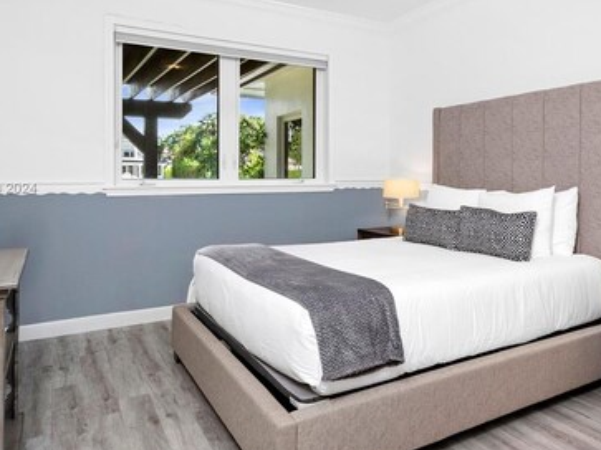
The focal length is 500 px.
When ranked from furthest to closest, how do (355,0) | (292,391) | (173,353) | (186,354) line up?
(355,0), (173,353), (186,354), (292,391)

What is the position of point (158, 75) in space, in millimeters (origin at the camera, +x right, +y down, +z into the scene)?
(-1156, -1246, 4175)

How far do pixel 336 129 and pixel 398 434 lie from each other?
330 centimetres

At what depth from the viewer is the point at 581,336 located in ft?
8.11

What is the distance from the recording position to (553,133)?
3072 millimetres

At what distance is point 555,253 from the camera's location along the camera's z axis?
289cm

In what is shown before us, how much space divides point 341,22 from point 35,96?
2665mm

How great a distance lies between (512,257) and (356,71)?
9.04 ft

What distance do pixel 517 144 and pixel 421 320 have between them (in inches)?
75.9

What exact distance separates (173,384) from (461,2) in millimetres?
3543

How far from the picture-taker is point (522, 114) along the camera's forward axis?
329 cm

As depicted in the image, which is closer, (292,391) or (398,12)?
(292,391)

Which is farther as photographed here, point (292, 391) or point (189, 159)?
point (189, 159)

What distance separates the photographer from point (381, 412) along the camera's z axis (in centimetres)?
190

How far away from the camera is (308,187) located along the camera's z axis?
466cm

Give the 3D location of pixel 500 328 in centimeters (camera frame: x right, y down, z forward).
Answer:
(93, 47, 225)

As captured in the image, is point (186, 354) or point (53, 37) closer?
point (186, 354)

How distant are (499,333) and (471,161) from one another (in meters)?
1.88

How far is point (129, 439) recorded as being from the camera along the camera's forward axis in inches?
92.7

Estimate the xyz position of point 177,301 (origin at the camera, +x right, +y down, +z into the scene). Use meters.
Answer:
(-0.96, 0.60, 4.20)

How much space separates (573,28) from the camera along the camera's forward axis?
3013 millimetres

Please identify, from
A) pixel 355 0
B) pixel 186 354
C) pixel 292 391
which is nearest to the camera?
pixel 292 391

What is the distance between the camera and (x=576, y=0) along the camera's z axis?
298cm
